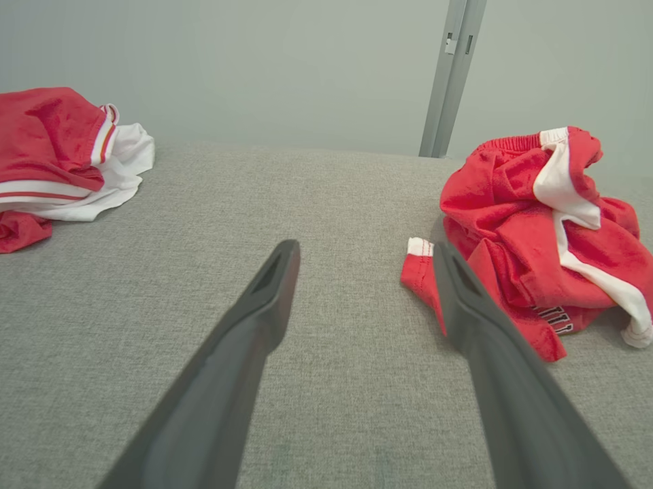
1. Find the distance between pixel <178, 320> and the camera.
21.5 centimetres
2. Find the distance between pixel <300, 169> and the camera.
38.5 centimetres
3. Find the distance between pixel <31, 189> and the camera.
25.9 centimetres
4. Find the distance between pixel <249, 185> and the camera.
34.5 centimetres
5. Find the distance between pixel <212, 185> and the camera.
34.3 centimetres
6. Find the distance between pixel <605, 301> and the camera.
19.6 centimetres
